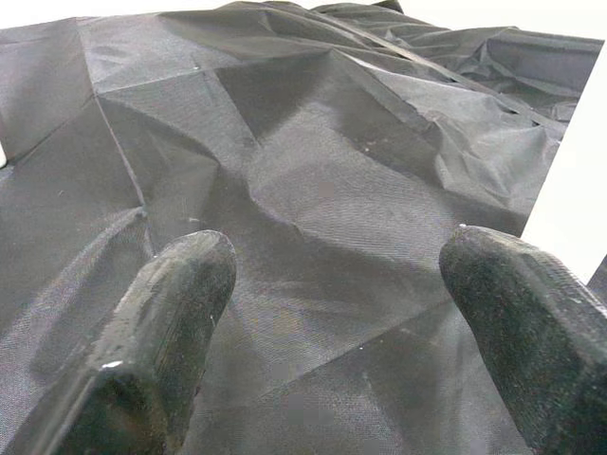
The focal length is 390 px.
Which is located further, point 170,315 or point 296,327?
point 296,327

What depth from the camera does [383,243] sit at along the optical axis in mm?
148

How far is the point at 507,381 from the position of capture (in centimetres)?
7.3

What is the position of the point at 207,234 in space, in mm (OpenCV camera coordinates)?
(-24, 2, 93)

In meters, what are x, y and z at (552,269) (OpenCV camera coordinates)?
(0.045, 0.008, 0.072)

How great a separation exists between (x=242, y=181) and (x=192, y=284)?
10.0 centimetres

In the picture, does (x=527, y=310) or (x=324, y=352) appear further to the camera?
(x=324, y=352)

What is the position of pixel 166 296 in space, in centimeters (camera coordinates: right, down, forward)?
(-2.5, 1.2, 6.8)

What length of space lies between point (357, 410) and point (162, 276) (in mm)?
81

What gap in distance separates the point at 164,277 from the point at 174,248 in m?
0.01

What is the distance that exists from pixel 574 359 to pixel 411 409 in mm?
75

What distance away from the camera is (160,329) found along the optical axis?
64 mm

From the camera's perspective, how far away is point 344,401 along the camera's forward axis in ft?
0.40

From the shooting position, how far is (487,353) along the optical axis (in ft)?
0.27

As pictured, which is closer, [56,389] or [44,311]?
[56,389]

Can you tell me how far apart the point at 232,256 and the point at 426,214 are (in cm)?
8.9

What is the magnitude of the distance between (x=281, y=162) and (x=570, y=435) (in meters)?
0.14

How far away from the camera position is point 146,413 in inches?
2.40

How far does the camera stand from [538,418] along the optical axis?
6.5 cm

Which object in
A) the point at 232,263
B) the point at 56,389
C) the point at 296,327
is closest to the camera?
the point at 56,389

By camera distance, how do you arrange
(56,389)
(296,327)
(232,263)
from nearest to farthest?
(56,389) → (232,263) → (296,327)

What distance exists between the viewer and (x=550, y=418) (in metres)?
0.06

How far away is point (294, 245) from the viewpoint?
0.15m
